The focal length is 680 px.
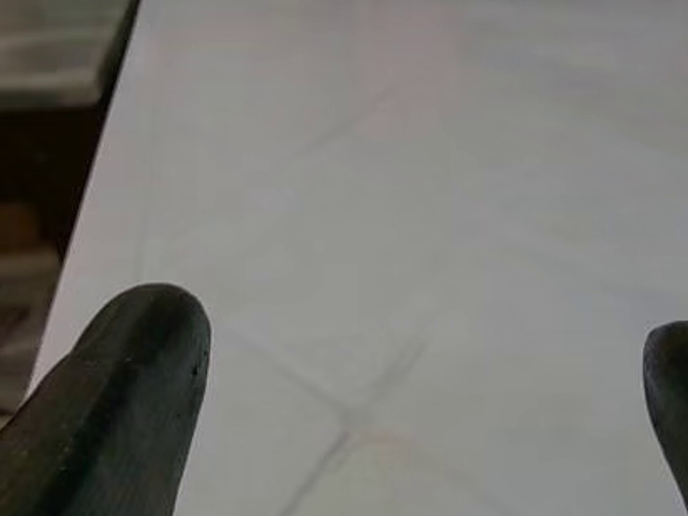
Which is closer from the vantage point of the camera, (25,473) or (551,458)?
(25,473)

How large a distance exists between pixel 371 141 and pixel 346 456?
201 millimetres

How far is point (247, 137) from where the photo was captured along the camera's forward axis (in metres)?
0.352

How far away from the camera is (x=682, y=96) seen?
0.395m

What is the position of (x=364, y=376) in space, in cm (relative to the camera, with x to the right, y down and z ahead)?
(0.7, 3.6, 20.7)

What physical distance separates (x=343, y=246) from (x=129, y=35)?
1.137 feet

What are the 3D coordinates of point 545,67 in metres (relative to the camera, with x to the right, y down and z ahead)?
(0.130, -0.122, 0.436)

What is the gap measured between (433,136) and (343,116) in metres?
0.054

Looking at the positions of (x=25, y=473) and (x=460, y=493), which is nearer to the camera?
(x=25, y=473)

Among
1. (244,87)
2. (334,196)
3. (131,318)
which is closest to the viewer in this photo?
(131,318)

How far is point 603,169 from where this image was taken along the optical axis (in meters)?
0.318

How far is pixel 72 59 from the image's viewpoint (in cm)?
45.3

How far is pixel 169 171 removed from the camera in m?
0.325

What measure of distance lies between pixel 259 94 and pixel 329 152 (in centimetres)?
8.8

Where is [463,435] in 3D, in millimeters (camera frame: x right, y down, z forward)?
(34, 50, 186)

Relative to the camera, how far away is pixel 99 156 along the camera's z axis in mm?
342

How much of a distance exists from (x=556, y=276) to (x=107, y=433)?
0.681ft

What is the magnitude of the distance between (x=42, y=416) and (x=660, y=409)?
8.0cm

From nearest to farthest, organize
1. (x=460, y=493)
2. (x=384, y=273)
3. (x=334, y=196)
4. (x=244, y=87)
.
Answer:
(x=460, y=493)
(x=384, y=273)
(x=334, y=196)
(x=244, y=87)

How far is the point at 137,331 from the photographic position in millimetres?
85

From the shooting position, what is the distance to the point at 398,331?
0.224m

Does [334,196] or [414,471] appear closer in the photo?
[414,471]

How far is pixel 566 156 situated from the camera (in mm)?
330
